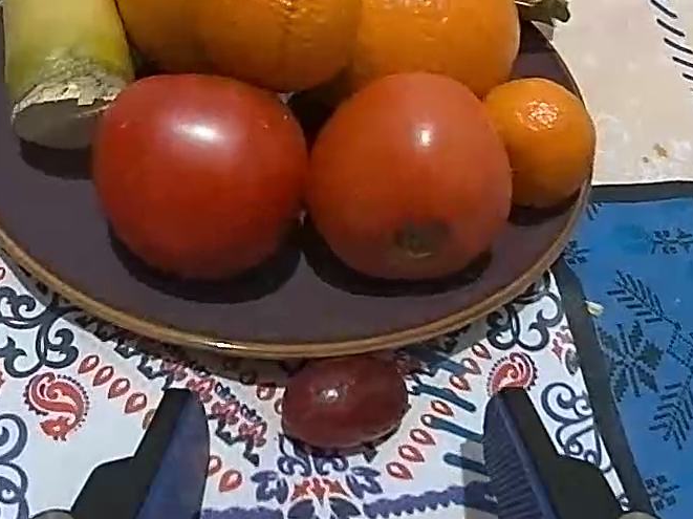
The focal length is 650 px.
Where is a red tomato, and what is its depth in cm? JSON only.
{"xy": [198, 161], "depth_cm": 12.4}
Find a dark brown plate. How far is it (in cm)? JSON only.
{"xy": [297, 303], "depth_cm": 14.8}
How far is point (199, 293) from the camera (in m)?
0.145
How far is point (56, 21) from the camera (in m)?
0.149
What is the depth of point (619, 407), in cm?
15.3
